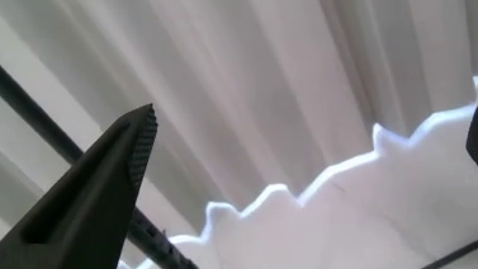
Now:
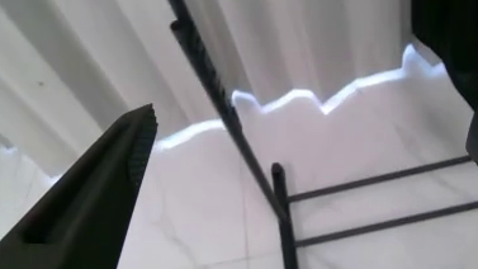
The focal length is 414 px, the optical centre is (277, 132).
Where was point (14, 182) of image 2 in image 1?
out of view
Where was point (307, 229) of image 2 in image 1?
out of view
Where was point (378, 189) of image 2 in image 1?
out of view
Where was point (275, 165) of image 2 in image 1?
out of view
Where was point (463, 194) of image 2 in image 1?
out of view
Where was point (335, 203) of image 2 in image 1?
out of view
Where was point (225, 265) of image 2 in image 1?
out of view
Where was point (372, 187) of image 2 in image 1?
out of view
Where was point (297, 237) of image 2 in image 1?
out of view
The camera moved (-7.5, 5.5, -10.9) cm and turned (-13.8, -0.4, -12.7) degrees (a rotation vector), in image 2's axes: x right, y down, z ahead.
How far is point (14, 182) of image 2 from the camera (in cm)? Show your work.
Match in image 1: out of view, so can't triangulate
Estimated depth: about 139.7 cm
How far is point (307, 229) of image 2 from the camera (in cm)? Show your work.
Match in image 1: out of view, so can't triangulate
Estimated depth: about 112.2 cm
